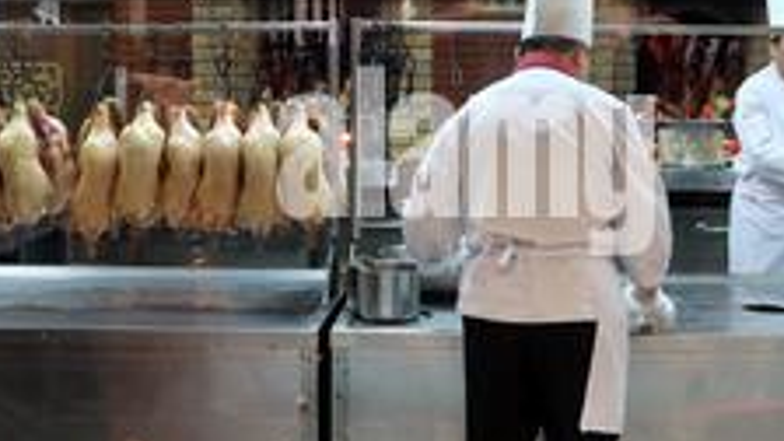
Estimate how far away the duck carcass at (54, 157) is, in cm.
300.0
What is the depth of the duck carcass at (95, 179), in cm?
294.5
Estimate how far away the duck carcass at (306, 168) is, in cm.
292.0
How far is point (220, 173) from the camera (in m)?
2.924
